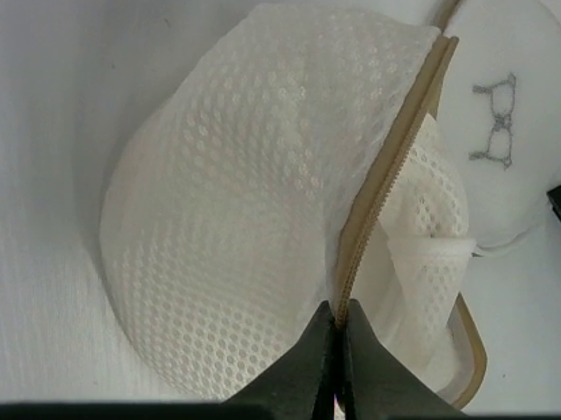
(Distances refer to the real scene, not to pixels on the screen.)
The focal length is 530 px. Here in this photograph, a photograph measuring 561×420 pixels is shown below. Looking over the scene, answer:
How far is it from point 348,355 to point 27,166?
140 millimetres

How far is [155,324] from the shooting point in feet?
0.70

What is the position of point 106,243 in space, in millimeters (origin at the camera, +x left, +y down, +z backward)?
(64, 13, -206)

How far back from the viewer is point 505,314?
13.77 inches

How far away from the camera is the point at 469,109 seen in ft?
0.97

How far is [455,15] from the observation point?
0.909 ft

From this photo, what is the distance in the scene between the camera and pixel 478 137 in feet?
1.00

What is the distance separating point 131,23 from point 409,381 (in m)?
0.17

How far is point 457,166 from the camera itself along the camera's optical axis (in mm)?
298

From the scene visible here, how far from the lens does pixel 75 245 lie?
0.665 feet

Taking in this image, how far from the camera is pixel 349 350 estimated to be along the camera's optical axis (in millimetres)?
103

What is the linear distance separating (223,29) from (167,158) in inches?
2.29

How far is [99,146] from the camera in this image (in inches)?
7.92

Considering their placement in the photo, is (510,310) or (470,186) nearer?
(470,186)

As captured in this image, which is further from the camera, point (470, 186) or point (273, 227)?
point (470, 186)

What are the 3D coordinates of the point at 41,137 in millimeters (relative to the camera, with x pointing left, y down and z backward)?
(80, -24, -192)

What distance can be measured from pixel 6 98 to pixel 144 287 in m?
0.08

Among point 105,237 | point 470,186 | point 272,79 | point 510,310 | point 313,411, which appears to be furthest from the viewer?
point 510,310

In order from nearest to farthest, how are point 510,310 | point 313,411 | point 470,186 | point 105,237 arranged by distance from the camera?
1. point 313,411
2. point 105,237
3. point 470,186
4. point 510,310

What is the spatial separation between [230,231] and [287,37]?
0.242 feet

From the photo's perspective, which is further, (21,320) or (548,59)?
(548,59)

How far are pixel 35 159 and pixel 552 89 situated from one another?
30.1 centimetres

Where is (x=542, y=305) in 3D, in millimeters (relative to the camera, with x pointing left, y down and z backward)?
(-194, 70, -372)
